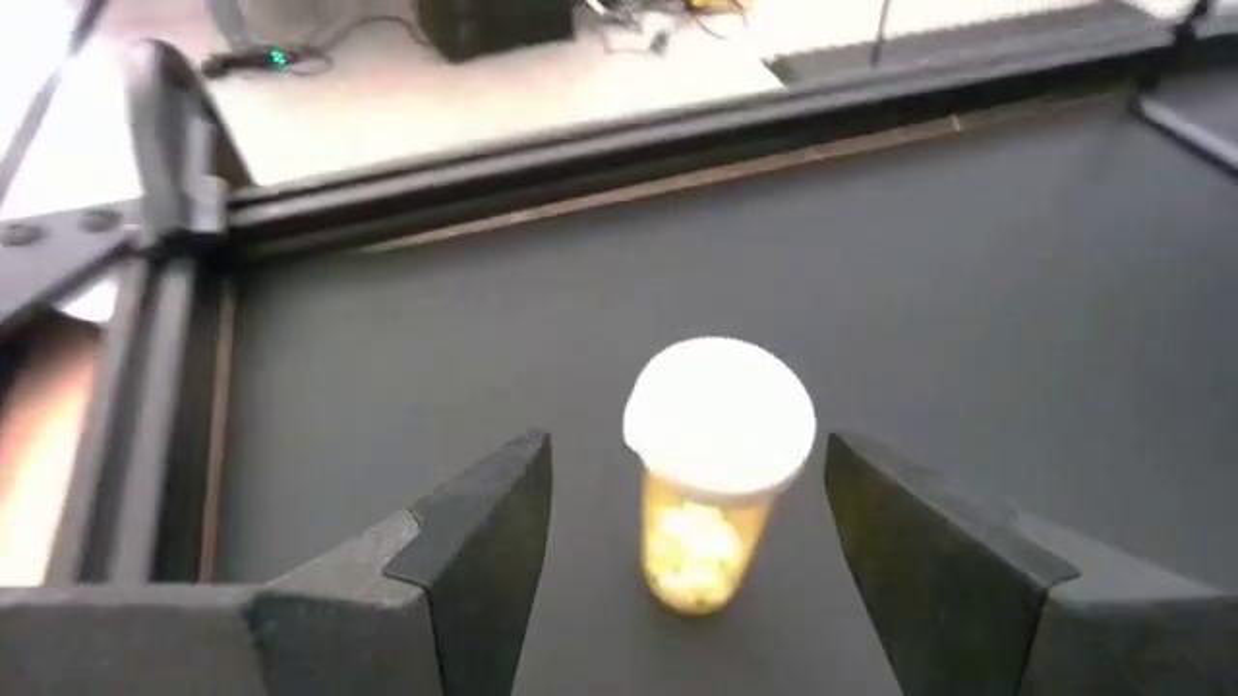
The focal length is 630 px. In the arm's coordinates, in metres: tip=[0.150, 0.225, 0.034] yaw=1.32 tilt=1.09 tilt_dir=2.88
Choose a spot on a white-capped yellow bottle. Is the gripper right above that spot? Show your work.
White-capped yellow bottle: pixel (720, 422)
Going straight down, the gripper lands at: (681, 463)
Error right in the image ≈ 0.006 m
Error up in the image ≈ 0.004 m
Image right, in the arm's axes = (cos(yaw), sin(yaw)) = (cos(1.32), sin(1.32)) = (0.248, 0.969)
Image up, in the arm's axes = (-sin(yaw), cos(yaw)) = (-0.969, 0.248)
Move = error right * image right + error up * image up = 0.006 * (0.248, 0.969) + 0.004 * (-0.969, 0.248) = (-0.002, 0.007) m
New position = tip + move = (0.150, 0.225) + (-0.002, 0.007) = (0.148, 0.232) m
Length of the move = sqrt((-0.002)^2 + 0.007^2) = 0.007 m
Lined up (within 0.02 m)? 0.007 < 0.02, so yes
